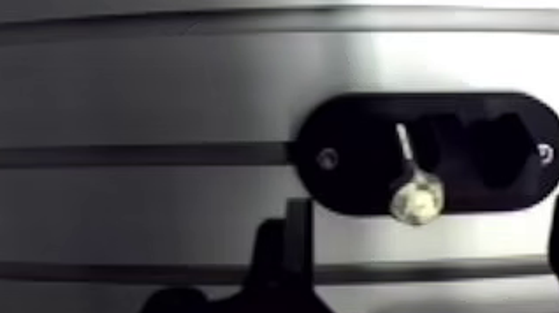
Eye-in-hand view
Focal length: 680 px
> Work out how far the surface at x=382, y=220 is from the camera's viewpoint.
26 cm
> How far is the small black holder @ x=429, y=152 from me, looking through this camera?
24 cm
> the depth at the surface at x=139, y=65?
25 cm
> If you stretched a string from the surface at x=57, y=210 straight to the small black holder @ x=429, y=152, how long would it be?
15 cm
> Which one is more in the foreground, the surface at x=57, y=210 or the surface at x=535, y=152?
the surface at x=535, y=152
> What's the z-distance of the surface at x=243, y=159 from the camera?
26 cm
